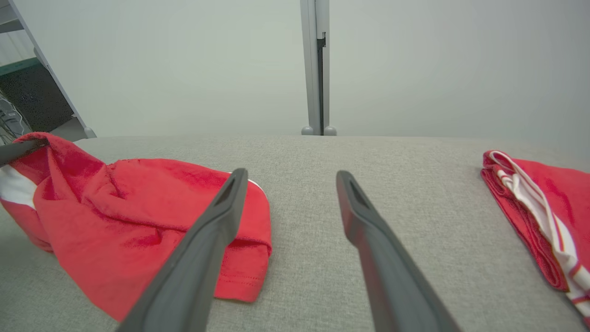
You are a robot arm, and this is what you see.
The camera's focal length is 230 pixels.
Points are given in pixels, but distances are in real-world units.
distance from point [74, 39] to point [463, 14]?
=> Around 46 in.
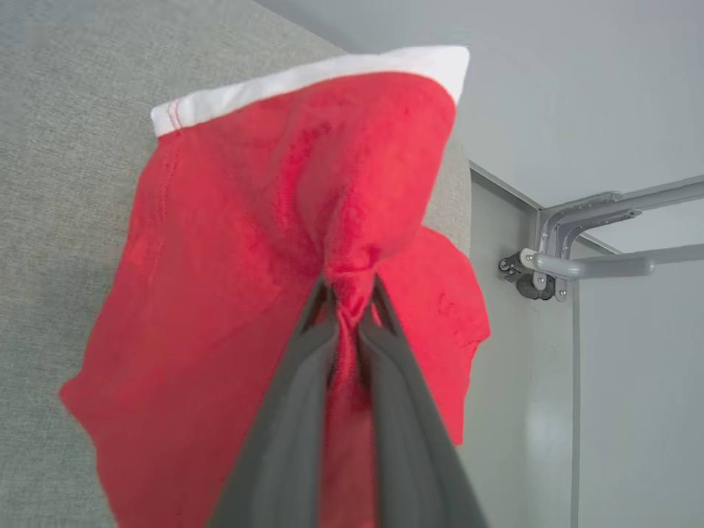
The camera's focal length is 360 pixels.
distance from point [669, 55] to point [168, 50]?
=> Around 27 in.
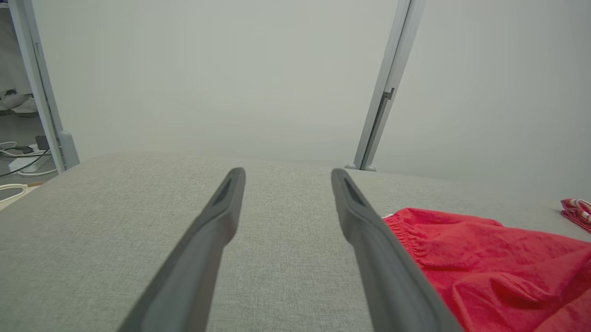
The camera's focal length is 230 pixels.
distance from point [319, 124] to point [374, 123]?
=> Around 7 in.
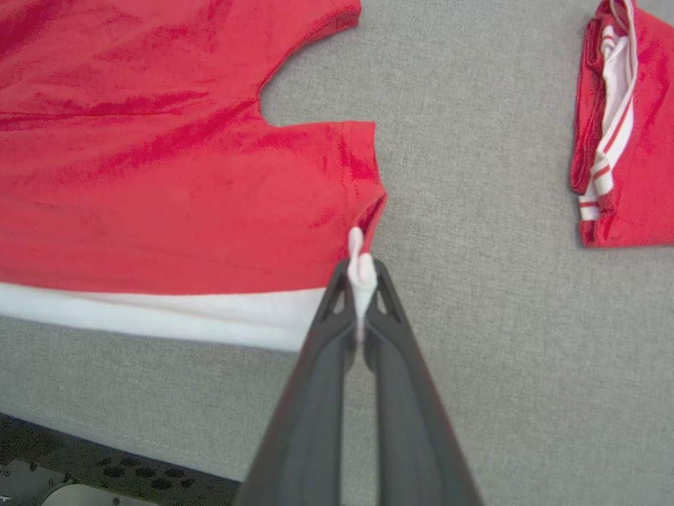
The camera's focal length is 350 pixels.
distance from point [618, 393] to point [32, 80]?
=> Around 17 in.
